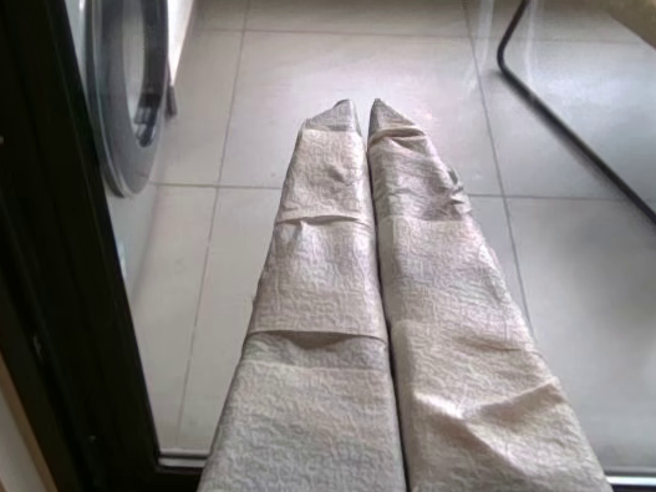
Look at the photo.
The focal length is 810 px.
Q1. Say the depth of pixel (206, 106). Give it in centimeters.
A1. 163.7 cm.

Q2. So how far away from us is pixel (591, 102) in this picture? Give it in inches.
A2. 66.6 in.

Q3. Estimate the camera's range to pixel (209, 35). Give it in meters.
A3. 1.776 m.

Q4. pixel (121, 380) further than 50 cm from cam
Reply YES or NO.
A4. YES.

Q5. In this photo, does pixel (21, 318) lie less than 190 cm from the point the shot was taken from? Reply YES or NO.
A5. YES.

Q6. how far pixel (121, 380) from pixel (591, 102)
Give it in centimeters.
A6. 118.4 cm.

